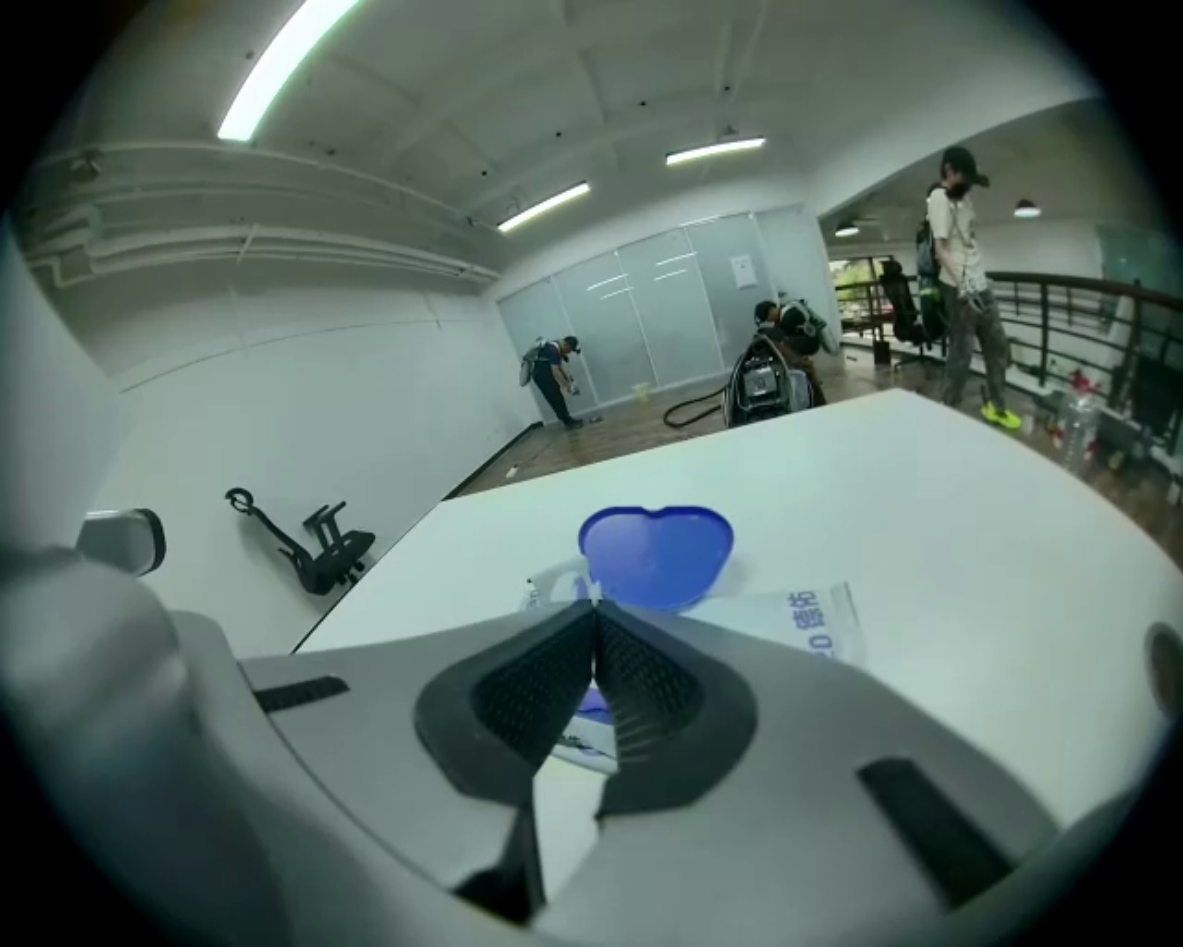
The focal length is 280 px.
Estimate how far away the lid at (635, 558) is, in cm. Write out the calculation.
Physical span ≈ 9.7 cm
Edge pixels: (585, 558), (727, 558)
Span in the image = 727 − 585 = 142 px
Depth = focal length × physical span ÷ span in the image = 280 × 9.7 ÷ 142 = 19.1 cm
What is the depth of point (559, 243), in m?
3.485
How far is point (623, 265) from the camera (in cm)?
349.0
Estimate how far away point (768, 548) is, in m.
0.201
